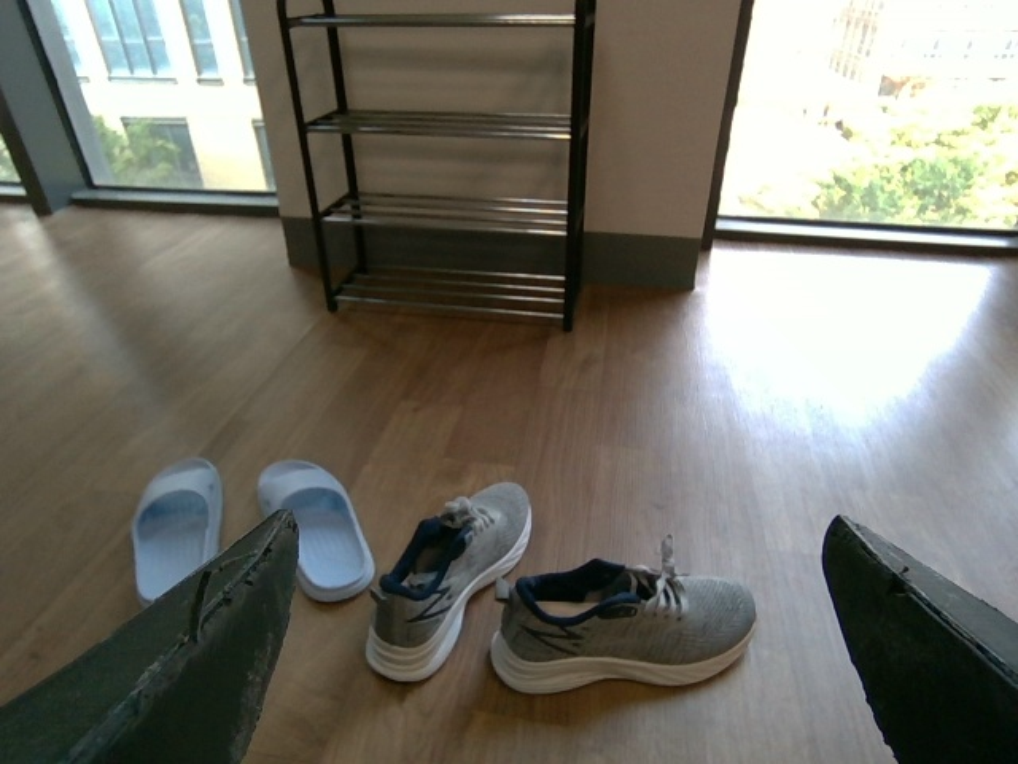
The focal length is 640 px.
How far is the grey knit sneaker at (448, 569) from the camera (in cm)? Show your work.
Physical span ~ 24.7 cm
Opposite edges: (376, 668), (511, 484)
Apparent span = sqrt((511 - 376)**2 + (668 - 484)**2) = 228 px
Depth = focal length * physical span / apparent span = 640 * 24.7 / 228 = 69.3 cm
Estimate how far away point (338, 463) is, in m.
0.89
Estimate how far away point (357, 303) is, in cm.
132.9
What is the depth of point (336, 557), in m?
0.72
